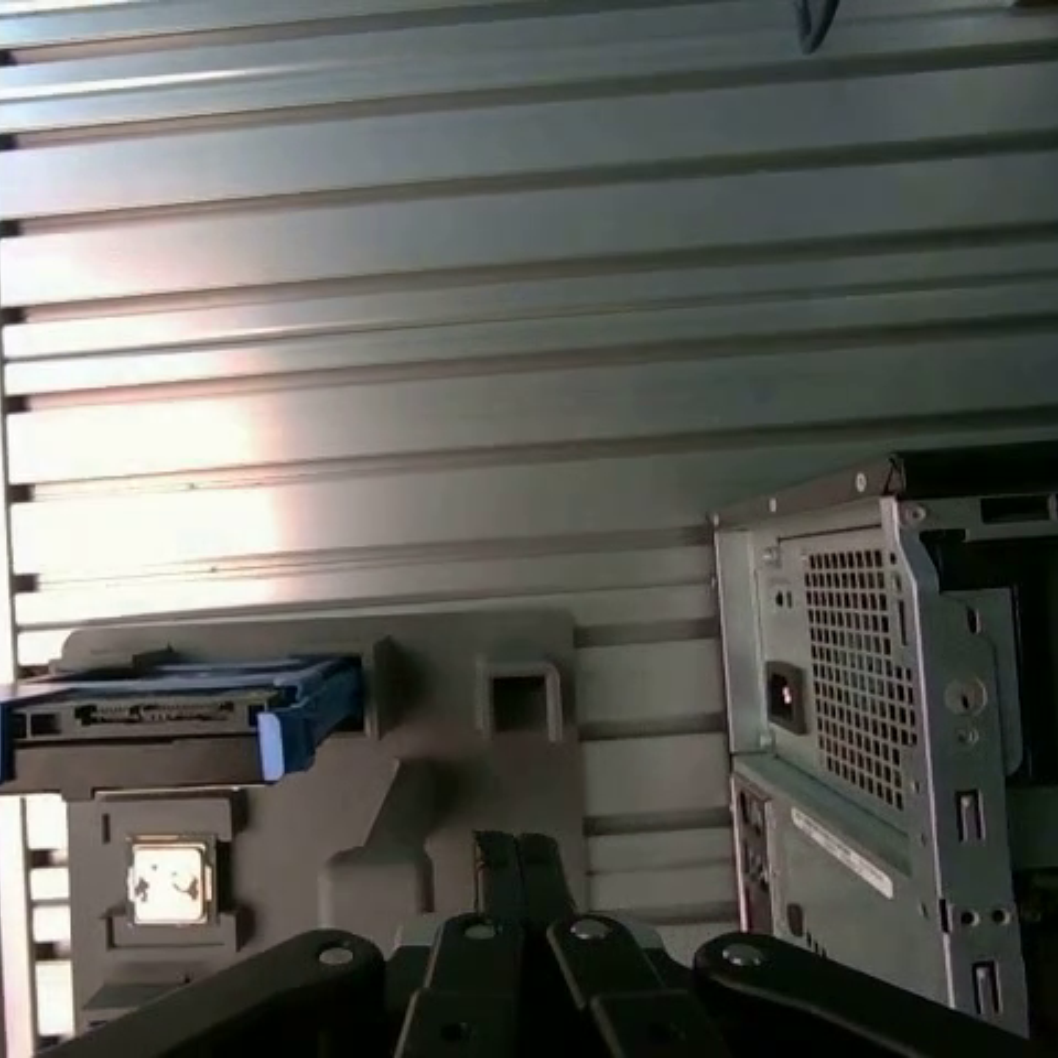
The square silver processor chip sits thirty-five centimetres from the camera.
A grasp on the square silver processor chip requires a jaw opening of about three centimetres.
